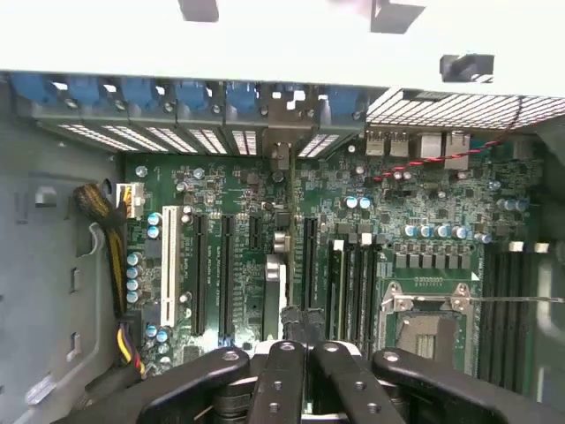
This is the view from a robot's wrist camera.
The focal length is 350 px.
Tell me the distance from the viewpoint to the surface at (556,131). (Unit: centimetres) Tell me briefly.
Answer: Roughly 20.9 cm from the viewpoint.
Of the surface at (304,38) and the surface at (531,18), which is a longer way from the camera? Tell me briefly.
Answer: The surface at (531,18), I'd say.
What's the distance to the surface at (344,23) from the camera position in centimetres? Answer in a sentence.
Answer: The camera is 27.5 cm from the surface at (344,23).
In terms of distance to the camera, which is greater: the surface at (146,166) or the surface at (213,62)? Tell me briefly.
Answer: Farther: the surface at (146,166)
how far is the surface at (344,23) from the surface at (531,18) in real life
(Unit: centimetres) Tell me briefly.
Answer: Around 15.9 cm, point to point.
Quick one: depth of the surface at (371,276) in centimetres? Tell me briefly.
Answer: 26.6 cm, roughly.
